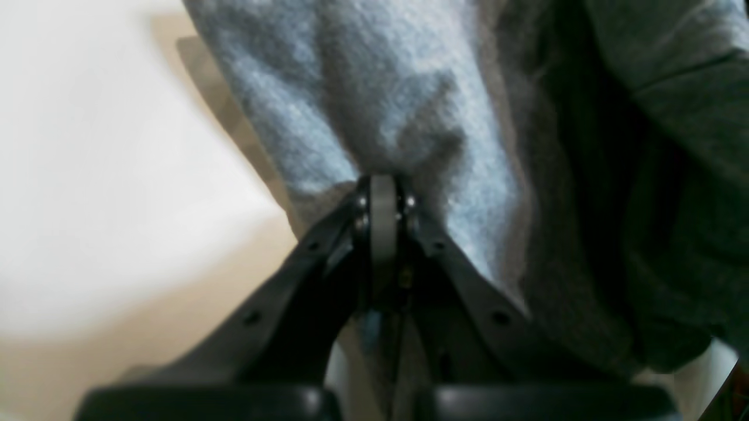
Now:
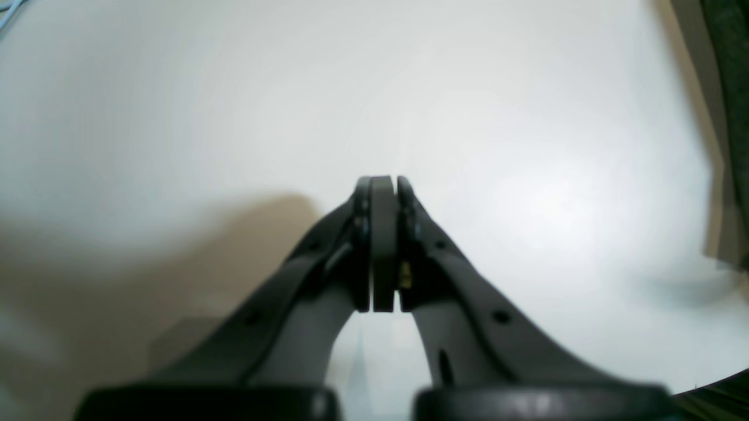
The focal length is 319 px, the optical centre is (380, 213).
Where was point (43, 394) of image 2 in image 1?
out of view
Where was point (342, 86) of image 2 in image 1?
out of view
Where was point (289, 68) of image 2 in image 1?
out of view
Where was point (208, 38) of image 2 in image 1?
out of view
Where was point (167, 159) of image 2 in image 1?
out of view
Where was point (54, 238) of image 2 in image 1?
out of view
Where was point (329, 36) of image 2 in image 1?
out of view
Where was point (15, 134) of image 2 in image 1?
out of view
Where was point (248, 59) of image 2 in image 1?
out of view
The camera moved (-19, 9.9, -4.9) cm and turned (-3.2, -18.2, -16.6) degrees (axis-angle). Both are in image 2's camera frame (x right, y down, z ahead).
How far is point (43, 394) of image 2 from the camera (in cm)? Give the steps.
Same point in image 1: out of view, so can't triangulate
Depth by eye ≈ 14.4 cm
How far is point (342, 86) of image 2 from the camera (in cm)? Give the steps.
Same point in image 1: out of view, so can't triangulate
Depth by eye ≈ 15.3 cm
